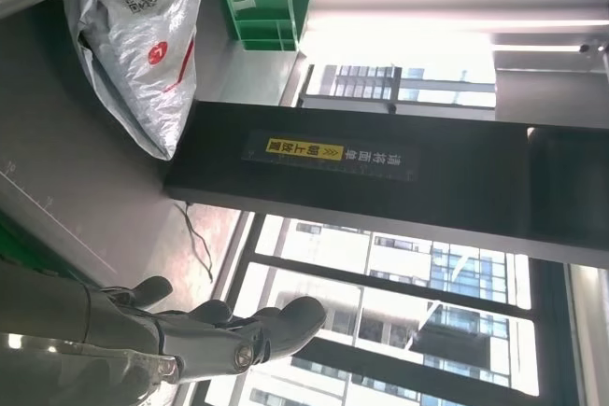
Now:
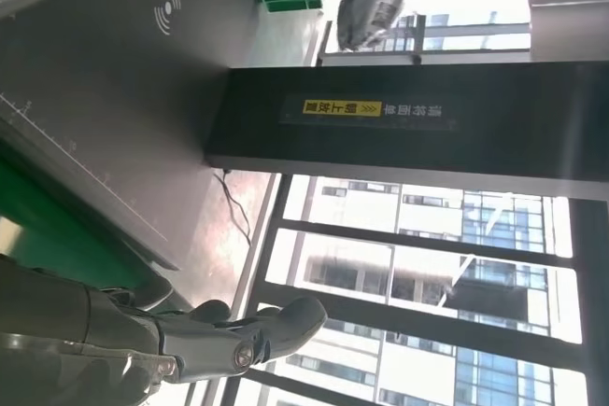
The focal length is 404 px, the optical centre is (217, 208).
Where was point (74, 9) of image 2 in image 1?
[25, 29]
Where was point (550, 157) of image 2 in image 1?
[501, 214]
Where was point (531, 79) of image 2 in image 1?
[486, 137]
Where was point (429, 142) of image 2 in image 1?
[387, 190]
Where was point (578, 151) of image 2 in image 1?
[527, 210]
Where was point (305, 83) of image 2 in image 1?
[271, 122]
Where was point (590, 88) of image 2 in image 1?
[539, 150]
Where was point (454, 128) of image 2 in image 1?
[412, 178]
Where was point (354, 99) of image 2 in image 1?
[317, 141]
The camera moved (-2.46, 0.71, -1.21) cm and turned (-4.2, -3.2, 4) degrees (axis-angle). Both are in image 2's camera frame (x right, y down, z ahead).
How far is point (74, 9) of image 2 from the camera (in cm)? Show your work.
Match in image 1: (25, 29)
Lens distortion: small
Corrected for the turn = (25, 29) rotated by (4.2, 3.2, -4) degrees = (33, 11)
Shift in x = 33 − 74 = -41 px
Pixels from centre = 33 − 217 = -184 px
Depth = (focal length × move right − pixels from centre × move ahead) ÷ shift = (404 × (-2.46) − (-184) × (-1.21)) ÷ (-41) = (-993.84 − 222.64) ÷ (-41) = -1216.48 ÷ (-41) = 29.7 cm
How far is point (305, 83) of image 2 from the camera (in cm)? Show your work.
Match in image 1: (271, 122)
Lens distortion: small
Corrected for the turn = (271, 122) rotated by (4.2, 3.2, -4) degrees = (288, 85)
Shift in x = 288 − 305 = -17 px
Pixels from centre = 288 − 217 = 71 px
Depth = (focal length × move right − pixels from centre × move ahead) ÷ shift = (404 × (-2.46) − 71 × (-1.21)) ÷ (-17) = (-993.84 − (-85.91)) ÷ (-17) = -907.93 ÷ (-17) = 53.4 cm
